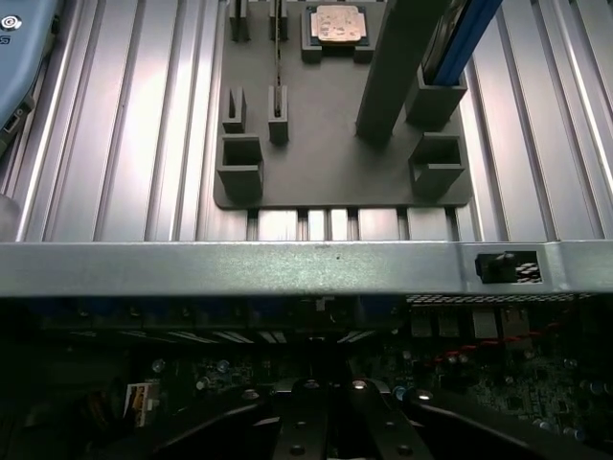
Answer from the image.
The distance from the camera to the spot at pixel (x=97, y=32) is 36 centimeters.
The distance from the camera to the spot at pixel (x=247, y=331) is 16 centimeters.
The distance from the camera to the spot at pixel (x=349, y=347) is 25 centimeters.
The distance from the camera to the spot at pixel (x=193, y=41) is 36 centimeters.
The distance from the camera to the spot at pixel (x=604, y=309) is 23 centimeters.
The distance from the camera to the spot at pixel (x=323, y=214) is 30 centimeters.
